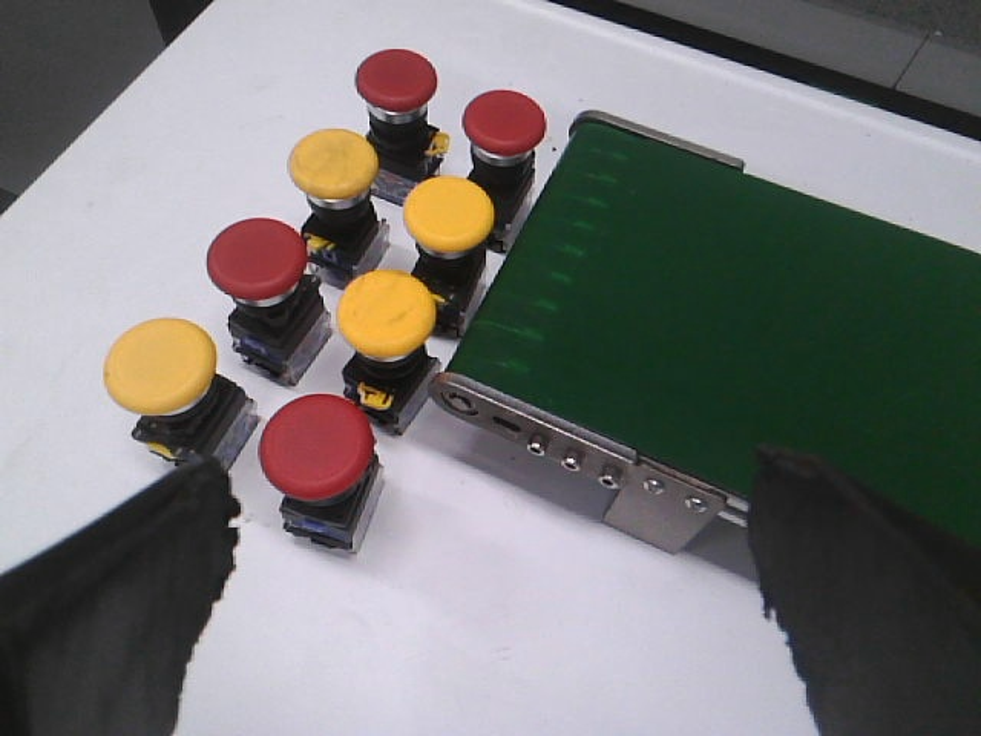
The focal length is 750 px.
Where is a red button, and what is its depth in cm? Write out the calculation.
Location: (318, 440)
Endpoints: (277, 486), (356, 407)
Size in pixels = √((356 − 277)² + (486 − 407)²) = 112 px
Actual size ≈ 3.7 cm
Distance = focal length × actual size / size in pixels = 750 × 3.7 / 112 = 24.8 cm
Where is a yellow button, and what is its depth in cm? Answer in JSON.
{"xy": [158, 368], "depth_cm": 26.7}
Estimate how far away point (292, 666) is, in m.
0.290
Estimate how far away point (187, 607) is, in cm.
8.7
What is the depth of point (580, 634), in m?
0.303
